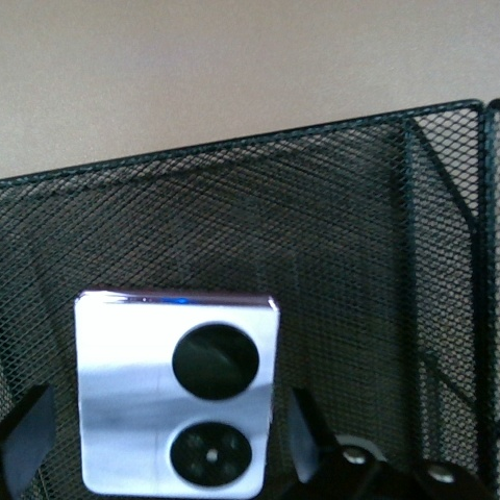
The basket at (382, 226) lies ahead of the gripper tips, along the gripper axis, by 67 mm.
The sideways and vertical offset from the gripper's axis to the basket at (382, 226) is 112 mm right and 66 mm up.
